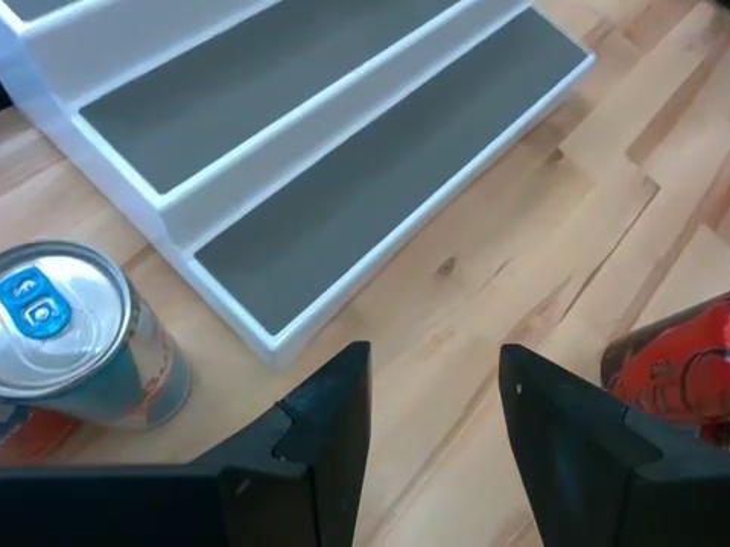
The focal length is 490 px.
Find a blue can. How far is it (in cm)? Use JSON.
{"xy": [58, 342], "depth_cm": 15.1}
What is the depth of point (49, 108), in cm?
25.2
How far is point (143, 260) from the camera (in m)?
0.298
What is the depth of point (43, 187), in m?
0.301
